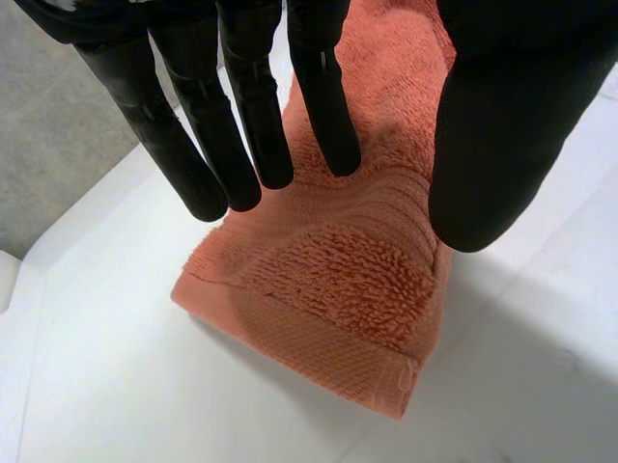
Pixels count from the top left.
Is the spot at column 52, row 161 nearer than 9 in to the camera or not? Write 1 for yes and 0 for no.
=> 0
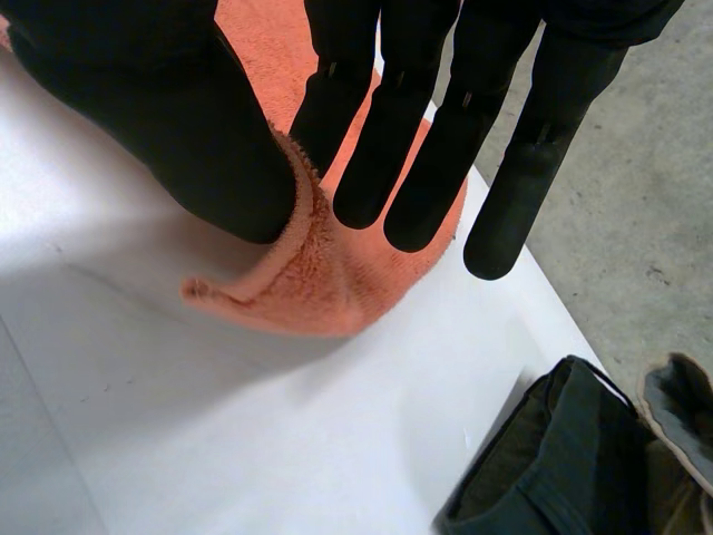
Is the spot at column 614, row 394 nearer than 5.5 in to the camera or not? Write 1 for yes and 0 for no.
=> 0
